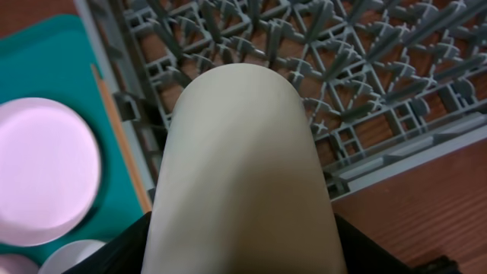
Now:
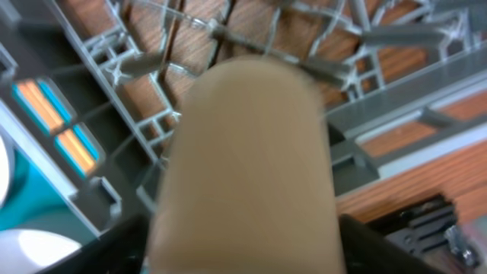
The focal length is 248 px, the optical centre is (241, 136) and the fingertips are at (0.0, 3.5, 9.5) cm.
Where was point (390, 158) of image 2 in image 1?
[357, 177]
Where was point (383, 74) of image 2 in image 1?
[360, 141]
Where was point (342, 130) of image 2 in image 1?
[330, 172]
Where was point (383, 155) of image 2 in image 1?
[352, 177]
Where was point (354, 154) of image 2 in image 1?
[336, 183]
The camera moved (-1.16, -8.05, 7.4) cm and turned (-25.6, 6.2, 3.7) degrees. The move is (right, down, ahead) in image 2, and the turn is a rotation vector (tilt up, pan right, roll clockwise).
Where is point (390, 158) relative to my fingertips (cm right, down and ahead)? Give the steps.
In image 1: (357, 177)
Lens distortion: small
Corrected for the turn = (357, 177) rotated by (25.6, -6.2, -3.7) degrees = (327, 58)
Disparity in y = 58 - 158 = -100 px
Pixels from centre = 58 - 136 = -78 px
Depth = (focal length * move down - pixels from centre * move ahead) / disparity = (248 * (-8.05) - (-78) * 7.4) / (-100) = (-1996.4 - (-577.2)) / (-100) = -1419.2 / (-100) = 14.2 cm
Right of the camera: about 8.7 cm
Down from the camera: about 1.3 cm
Offset = (right, down, depth) - fingertips = (8.7, 1.3, 14.2) - (0.0, 3.5, 9.5) = (8.7, -2.2, 4.7) cm
If I closed now, would that point be between the fingertips? no
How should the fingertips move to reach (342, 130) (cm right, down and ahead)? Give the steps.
In image 1: (330, 172)
Lens distortion: small
Corrected for the turn = (330, 172) rotated by (25.6, -6.2, -3.7) degrees = (302, 54)
Disparity in y = 54 - 130 = -76 px
Pixels from centre = 54 - 136 = -82 px
Depth = (focal length * move down - pixels from centre * move ahead) / disparity = (248 * (-8.05) - (-82) * 7.4) / (-76) = (-1996.4 - (-606.8)) / (-76) = -1389.6 / (-76) = 18.3 cm
Right of the camera = (x - centre x) * depth / focal length = (342 - 241) * 18.3 / 248 = 7.5 cm
Down from the camera = (y - centre y) * depth / focal length = (130 - 136) * 18.3 / 248 = -0.4 cm
Offset = (right, down, depth) - fingertips = (7.5, -0.4, 18.3) - (0.0, 3.5, 9.5) = (7.5, -3.9, 8.8) cm
If I closed now, would that point be between the fingertips? no
